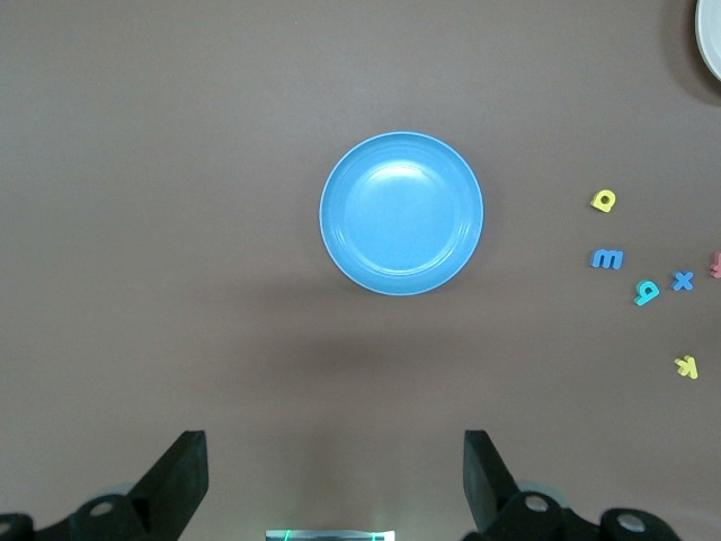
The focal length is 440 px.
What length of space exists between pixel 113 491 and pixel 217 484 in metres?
0.154

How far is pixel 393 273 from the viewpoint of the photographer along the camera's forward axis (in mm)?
551

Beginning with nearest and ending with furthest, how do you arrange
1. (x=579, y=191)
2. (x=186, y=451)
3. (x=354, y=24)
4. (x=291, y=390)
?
(x=186, y=451)
(x=354, y=24)
(x=579, y=191)
(x=291, y=390)

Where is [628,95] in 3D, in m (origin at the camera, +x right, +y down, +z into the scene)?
(0.316, -0.216, 0.517)

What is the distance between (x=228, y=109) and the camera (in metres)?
0.524

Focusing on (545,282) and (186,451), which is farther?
(545,282)

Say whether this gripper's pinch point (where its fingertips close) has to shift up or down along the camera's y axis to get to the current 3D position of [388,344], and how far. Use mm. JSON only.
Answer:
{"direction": "down", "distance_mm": 30}

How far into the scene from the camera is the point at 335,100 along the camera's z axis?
1.709ft

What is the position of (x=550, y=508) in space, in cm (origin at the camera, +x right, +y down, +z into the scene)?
(4.4, 5.5, 10.1)

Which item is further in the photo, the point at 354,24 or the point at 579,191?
the point at 579,191

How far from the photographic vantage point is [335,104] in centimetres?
52.2

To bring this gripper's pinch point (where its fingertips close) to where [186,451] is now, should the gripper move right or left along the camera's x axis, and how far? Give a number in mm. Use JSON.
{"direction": "left", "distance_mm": 44}

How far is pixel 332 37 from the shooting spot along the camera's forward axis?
0.506 metres

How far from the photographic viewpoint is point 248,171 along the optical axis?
21.19 inches

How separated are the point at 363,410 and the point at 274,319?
0.176 m

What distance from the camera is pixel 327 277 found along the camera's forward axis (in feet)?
1.855

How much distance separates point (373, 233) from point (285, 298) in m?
0.143

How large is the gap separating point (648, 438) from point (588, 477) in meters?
0.099

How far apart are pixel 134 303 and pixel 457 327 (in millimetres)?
429

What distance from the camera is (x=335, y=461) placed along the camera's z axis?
620 mm

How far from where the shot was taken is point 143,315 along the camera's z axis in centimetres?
57.7

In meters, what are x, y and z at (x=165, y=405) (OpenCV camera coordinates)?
(-0.277, 0.180, 0.604)

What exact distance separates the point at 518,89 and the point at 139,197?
0.484 m

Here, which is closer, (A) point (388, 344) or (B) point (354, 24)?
(B) point (354, 24)

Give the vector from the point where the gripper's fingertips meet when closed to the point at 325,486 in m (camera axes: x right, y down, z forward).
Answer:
(-0.046, 0.242, 0.464)

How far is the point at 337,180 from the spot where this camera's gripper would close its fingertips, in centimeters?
39.8

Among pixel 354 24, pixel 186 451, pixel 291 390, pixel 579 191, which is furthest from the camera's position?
pixel 291 390
